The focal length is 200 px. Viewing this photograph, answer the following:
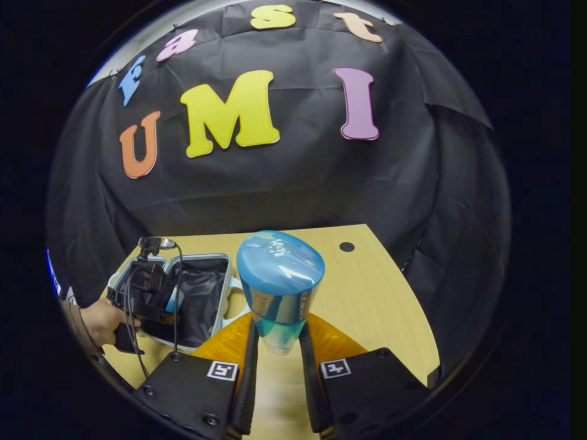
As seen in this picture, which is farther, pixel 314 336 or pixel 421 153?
pixel 421 153

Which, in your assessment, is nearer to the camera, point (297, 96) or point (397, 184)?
point (297, 96)

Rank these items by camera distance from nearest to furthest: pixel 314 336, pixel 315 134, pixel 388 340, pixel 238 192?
pixel 314 336 → pixel 388 340 → pixel 315 134 → pixel 238 192

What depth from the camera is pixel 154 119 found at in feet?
1.866

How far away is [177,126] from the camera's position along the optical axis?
1.930ft

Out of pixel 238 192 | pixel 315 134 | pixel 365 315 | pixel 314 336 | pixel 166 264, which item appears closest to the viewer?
pixel 314 336

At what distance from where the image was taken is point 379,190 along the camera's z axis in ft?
2.390

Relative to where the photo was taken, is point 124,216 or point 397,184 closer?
point 397,184

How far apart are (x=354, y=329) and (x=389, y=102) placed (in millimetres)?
863

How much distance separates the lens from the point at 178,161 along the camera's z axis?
65.9cm

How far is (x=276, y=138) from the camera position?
603 millimetres

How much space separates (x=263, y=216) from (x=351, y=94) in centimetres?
63.2

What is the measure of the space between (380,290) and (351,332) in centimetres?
16.3

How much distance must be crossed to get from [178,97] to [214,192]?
0.511 metres

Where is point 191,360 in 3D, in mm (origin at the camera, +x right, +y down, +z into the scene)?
(-49, 80, 61)

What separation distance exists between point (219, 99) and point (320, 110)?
361 millimetres

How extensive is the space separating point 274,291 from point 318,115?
657mm

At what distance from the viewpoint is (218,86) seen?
0.500 metres

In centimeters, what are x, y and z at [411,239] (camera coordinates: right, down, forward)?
(63.8, 11.6, 89.5)

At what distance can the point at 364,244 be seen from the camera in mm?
654

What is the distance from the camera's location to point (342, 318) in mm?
399

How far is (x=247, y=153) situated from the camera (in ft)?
2.066

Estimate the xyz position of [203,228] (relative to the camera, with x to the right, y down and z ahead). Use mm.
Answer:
(-406, 45, 806)
